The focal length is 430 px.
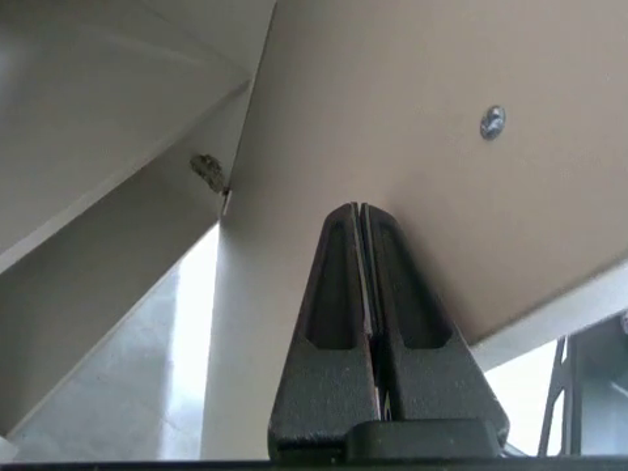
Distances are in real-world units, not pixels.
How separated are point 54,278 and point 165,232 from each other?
145 mm

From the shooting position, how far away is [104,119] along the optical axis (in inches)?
13.70

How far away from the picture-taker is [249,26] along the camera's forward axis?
0.403m

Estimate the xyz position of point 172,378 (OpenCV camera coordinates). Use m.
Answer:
(-0.208, 0.210, 0.630)

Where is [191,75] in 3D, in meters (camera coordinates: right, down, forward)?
(-0.116, -0.152, 0.409)

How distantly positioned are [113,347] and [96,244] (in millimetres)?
163

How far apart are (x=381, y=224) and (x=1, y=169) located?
29.6 cm

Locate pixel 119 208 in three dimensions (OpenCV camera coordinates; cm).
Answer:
(-26.8, -3.7, 59.7)

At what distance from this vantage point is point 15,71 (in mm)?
342

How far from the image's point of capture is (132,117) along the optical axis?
359 mm

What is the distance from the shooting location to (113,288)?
541mm

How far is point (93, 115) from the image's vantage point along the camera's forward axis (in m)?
0.346

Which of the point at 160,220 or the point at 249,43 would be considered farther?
the point at 160,220

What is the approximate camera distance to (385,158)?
14.7 cm

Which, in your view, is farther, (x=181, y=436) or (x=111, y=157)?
(x=181, y=436)

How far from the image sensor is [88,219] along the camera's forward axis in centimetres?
57.5

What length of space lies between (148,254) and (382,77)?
0.494 meters

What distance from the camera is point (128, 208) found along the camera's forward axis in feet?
1.973

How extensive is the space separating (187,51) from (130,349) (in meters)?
0.428

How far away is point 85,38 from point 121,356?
1.398 feet
